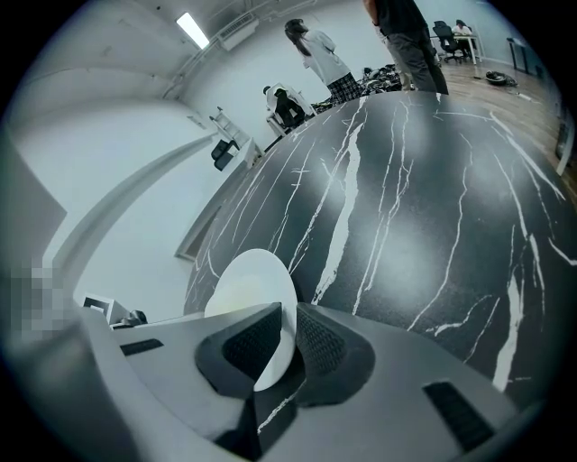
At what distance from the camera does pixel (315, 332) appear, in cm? 7.7 cm or so.
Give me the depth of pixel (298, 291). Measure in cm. 12.0 cm, roughly.
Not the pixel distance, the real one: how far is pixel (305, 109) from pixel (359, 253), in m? That's roughly 3.076 m.
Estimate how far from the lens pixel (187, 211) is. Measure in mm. I'd say 1304 mm.
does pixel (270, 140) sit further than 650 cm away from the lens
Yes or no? No.
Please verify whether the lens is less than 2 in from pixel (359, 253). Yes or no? No.
